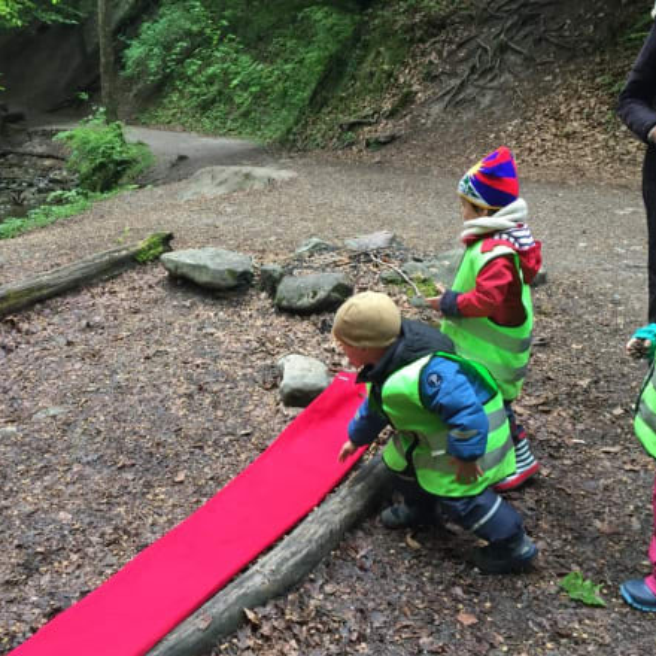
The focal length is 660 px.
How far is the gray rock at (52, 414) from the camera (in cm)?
373.8
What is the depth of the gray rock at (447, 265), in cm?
486.7
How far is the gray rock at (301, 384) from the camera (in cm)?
363.7
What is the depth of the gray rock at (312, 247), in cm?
544.1
